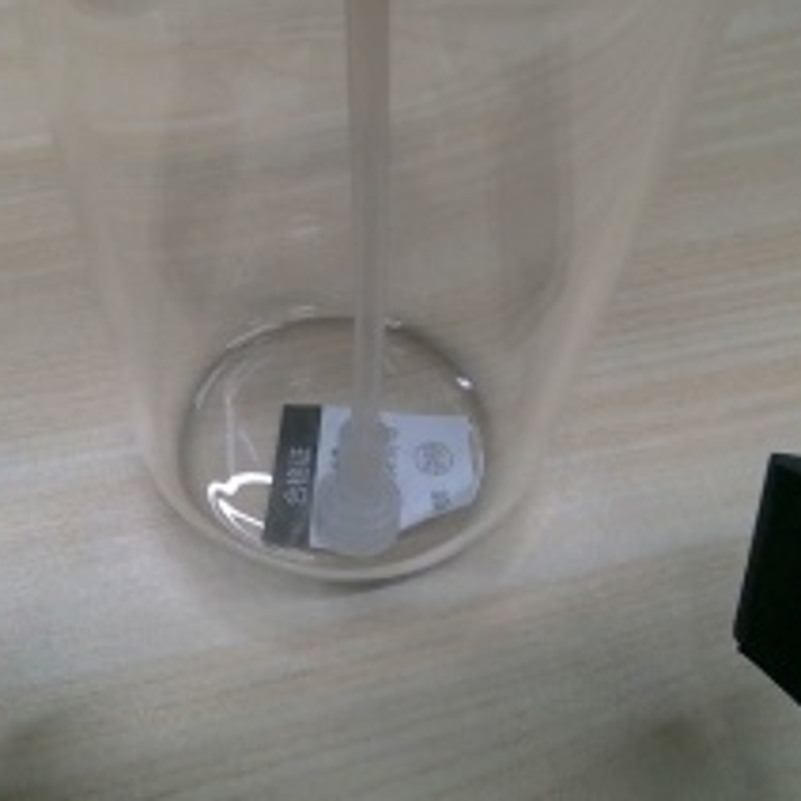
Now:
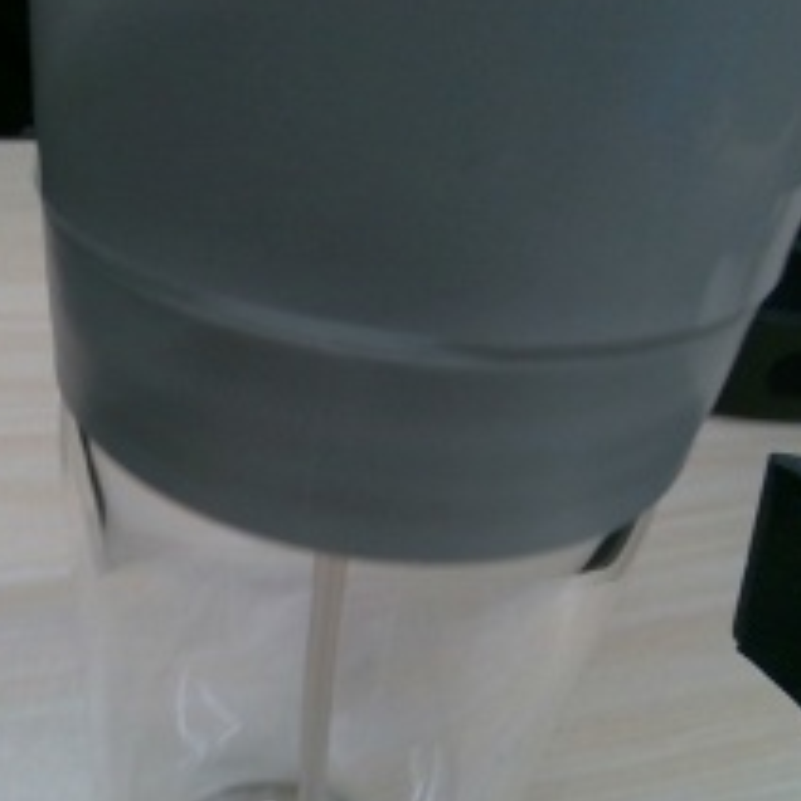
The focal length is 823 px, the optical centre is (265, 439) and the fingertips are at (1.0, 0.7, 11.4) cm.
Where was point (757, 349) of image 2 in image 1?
out of view
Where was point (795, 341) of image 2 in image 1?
out of view
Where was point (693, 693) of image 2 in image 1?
out of view
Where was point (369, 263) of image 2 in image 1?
out of view
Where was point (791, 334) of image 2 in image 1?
out of view
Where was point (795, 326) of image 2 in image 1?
out of view
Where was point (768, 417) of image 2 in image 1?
out of view
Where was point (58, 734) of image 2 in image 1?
[73, 286]
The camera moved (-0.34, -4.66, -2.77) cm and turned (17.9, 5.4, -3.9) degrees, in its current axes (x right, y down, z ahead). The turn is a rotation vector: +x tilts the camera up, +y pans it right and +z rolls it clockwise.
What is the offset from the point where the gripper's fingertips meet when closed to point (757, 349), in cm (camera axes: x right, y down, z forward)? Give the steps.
Same point in image 1: out of view, so can't triangulate
Depth ~ 27.4 cm
Right of the camera = (x - centre x) * depth / focal length = (757 - 265) * 27.4 / 823 = 16.4 cm
Down from the camera = (y - centre y) * depth / focal length = (349 - 439) * 27.4 / 823 = -3.0 cm
From the fingertips = (right, down, depth) - fingertips = (16.4, -3.0, 27.4) - (1.0, 0.7, 11.4) = (15.4, -3.7, 16.0) cm
If I closed now, would that point be between the fingertips? no
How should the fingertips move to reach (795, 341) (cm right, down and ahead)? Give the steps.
Same point in image 1: out of view, so can't triangulate
Depth ~ 27.0 cm
Right of the camera ~ 17.6 cm
Down from the camera ~ -3.2 cm
From the fingertips = (right, down, depth) - fingertips = (17.6, -3.2, 27.0) - (1.0, 0.7, 11.4) = (16.6, -3.9, 15.6) cm
If I closed now, would that point be between the fingertips? no
